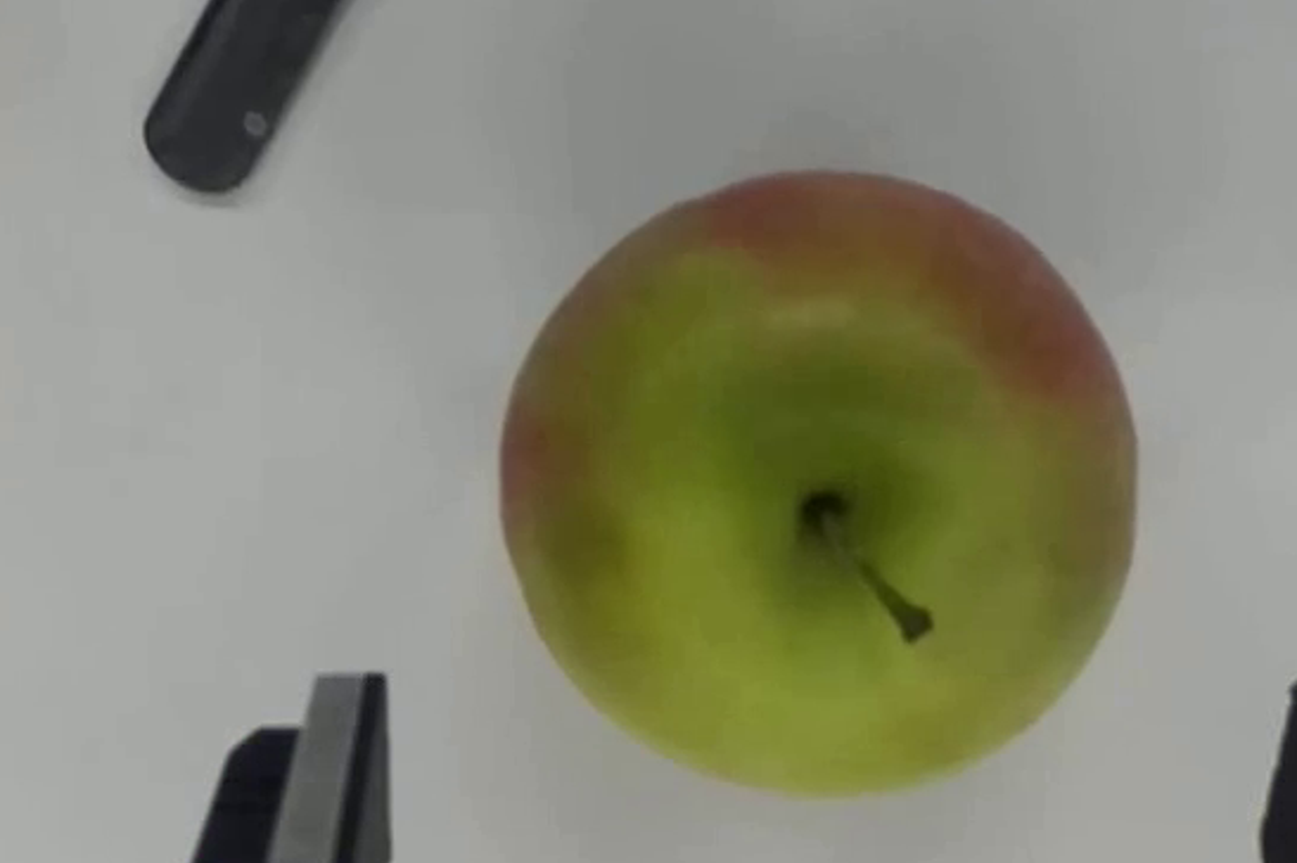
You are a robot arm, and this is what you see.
Planning a pinch grasp on the apple: how wide is it? Report lengths in centimeters. No need to be exact. 6 centimetres.
